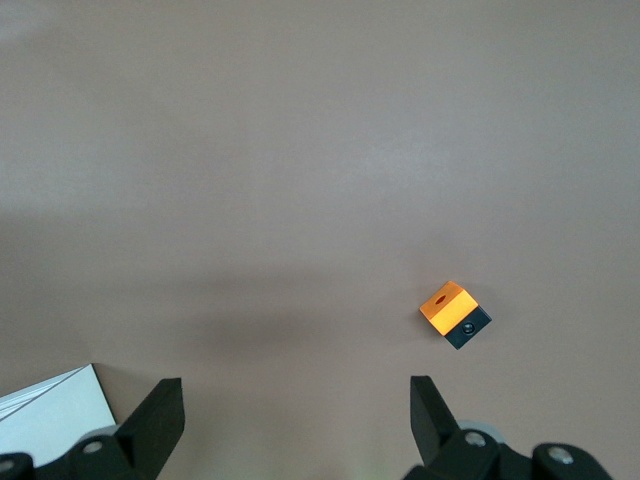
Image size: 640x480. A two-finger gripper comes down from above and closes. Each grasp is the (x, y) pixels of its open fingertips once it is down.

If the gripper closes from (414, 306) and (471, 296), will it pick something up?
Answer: No

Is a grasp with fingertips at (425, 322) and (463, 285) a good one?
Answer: Yes

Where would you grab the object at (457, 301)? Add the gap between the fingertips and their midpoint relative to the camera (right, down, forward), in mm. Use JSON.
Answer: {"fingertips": [[433, 333], [476, 295]], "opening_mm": 90, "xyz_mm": [208, 115, 607]}

